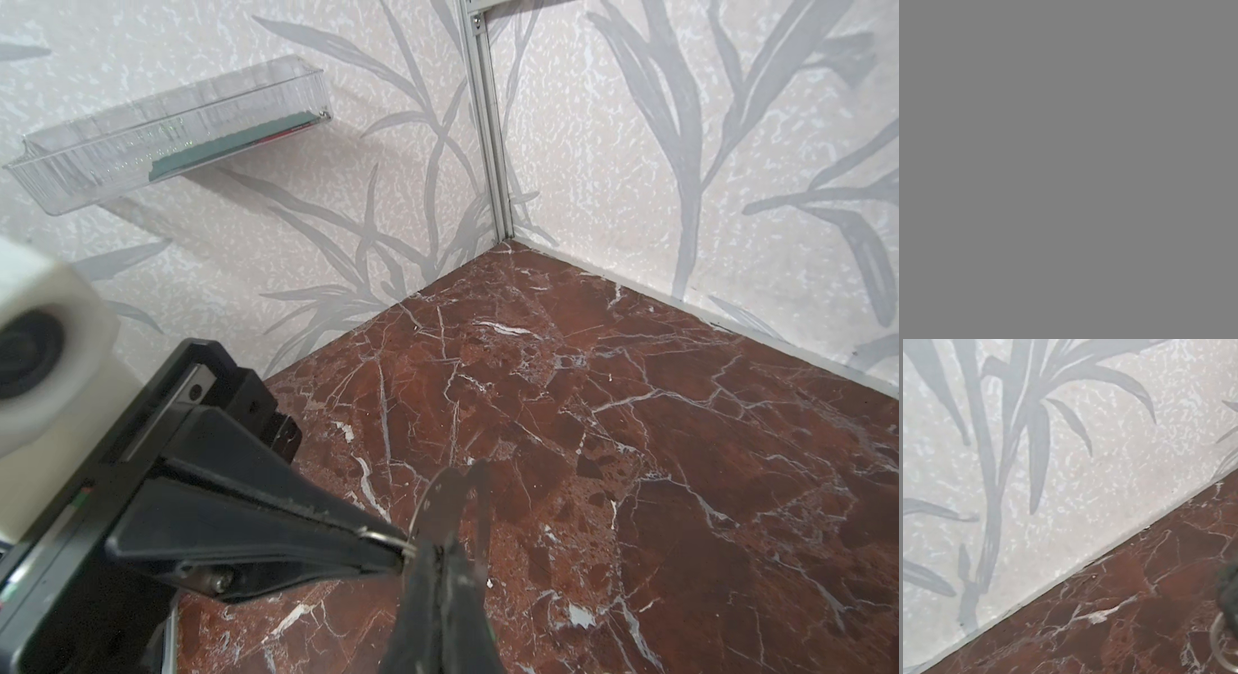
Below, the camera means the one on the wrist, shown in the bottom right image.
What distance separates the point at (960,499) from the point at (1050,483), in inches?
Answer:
4.5 inches
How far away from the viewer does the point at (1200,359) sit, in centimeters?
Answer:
69.0 centimeters
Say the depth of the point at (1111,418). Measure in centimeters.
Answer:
64.2 centimeters
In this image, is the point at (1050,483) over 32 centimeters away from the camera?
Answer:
Yes
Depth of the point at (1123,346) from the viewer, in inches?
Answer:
24.5 inches
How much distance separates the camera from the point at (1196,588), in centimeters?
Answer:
51.2 centimeters
